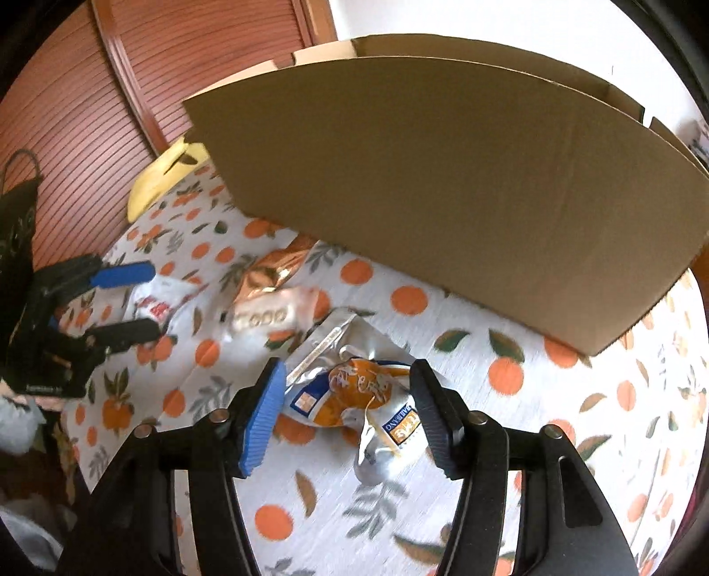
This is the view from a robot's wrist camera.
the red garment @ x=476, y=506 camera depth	not in this picture
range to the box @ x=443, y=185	0.096 m
